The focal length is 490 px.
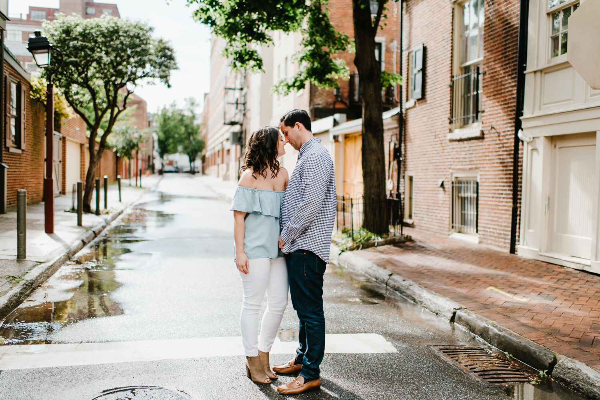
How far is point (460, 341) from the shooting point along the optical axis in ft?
15.2

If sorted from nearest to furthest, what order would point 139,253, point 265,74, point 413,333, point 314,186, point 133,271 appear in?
point 314,186
point 413,333
point 133,271
point 139,253
point 265,74

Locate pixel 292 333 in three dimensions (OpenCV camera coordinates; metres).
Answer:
(-0.07, 1.27, 4.65)

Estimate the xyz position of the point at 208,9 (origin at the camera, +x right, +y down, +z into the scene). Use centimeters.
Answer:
(-206, -427, 1095)

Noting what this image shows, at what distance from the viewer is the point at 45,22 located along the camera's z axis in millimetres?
13883

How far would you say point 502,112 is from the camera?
921 centimetres

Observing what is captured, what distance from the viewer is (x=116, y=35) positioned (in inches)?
555

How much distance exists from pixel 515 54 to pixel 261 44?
5810 millimetres

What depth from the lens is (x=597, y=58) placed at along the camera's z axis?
9.59ft

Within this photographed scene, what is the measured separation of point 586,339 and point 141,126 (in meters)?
73.1

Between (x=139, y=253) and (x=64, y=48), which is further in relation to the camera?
(x=64, y=48)

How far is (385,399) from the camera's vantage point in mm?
3238

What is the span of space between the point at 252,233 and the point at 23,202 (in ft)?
16.5

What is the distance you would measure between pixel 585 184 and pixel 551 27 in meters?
2.77

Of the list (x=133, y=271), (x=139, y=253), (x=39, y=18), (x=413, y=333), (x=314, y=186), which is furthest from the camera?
(x=39, y=18)

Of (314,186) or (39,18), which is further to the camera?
(39,18)

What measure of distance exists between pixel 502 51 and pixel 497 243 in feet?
12.0

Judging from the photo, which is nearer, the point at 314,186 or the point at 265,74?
the point at 314,186

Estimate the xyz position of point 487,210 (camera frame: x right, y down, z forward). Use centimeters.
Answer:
(373, 22, 973)

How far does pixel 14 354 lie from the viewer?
3.88 meters

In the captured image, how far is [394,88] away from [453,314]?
16939 millimetres

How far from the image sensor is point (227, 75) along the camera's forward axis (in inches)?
2004

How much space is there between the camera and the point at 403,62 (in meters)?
13.6
